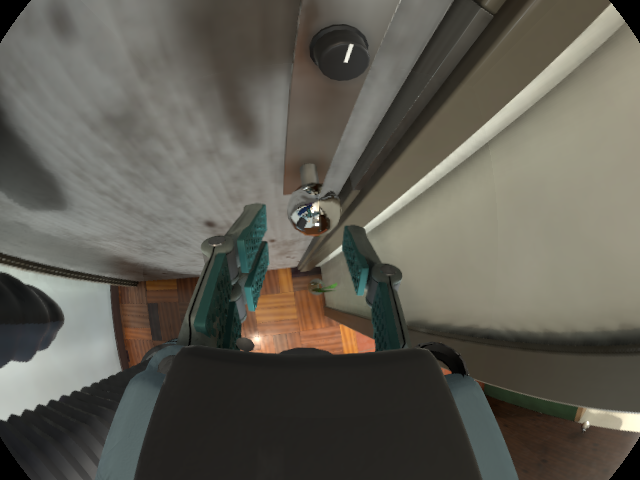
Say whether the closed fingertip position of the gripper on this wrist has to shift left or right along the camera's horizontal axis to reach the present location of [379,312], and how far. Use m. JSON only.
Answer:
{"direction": "right", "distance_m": 0.032}

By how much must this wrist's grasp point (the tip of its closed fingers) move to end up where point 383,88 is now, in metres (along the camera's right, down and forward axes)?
(0.055, -0.115, 0.002)

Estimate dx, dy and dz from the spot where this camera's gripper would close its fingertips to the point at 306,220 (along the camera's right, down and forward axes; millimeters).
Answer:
(-3, -23, 65)

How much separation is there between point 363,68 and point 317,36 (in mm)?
31

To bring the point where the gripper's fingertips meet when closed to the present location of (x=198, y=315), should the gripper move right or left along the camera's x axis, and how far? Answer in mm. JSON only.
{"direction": "left", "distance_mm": 25}

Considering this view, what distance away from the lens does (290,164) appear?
0.722 ft

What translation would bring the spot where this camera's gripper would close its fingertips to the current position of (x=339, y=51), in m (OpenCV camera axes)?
(0.018, -0.099, -0.048)

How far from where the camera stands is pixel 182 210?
0.281 metres

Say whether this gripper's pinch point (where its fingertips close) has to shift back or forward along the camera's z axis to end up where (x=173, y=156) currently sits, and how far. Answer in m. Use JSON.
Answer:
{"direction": "forward", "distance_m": 0.034}

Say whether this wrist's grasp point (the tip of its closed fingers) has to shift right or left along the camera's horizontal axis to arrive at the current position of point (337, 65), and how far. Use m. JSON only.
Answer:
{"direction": "right", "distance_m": 0.018}

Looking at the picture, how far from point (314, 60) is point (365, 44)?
0.101 ft

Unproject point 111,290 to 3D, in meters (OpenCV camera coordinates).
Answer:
(-1.215, 0.294, 0.899)

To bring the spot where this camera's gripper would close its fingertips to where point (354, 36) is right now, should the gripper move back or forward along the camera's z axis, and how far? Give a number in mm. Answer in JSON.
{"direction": "back", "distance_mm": 51}

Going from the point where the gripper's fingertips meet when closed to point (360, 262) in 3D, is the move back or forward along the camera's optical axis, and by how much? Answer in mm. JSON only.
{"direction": "back", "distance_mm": 25}

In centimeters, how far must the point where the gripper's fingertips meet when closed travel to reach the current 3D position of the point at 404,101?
13.2

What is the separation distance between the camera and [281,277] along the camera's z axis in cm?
117.4

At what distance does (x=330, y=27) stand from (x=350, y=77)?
3.2 centimetres

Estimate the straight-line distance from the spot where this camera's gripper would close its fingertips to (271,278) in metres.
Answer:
1.079

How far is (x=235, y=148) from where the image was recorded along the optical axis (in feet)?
0.593

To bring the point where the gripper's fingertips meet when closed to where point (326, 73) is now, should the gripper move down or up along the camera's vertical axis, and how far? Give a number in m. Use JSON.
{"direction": "up", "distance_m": 0.095}
